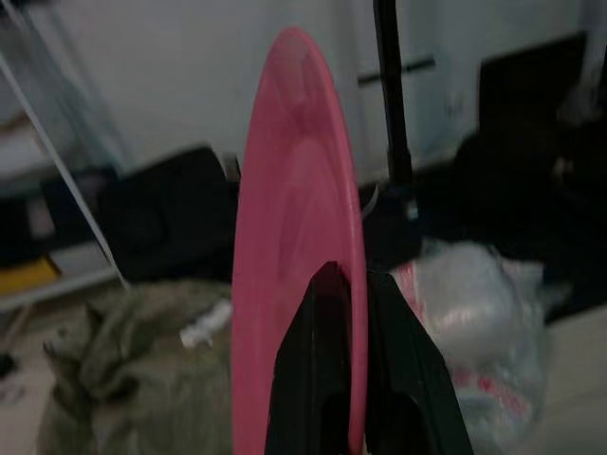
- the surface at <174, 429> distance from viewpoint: 19.8 inches
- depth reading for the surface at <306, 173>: 6.1 inches
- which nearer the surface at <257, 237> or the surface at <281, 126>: the surface at <281, 126>
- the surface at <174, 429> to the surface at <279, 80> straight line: 20.1 inches
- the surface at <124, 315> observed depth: 23.6 inches
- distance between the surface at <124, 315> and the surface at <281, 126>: 21.6 inches
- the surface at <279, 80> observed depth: 5.7 inches
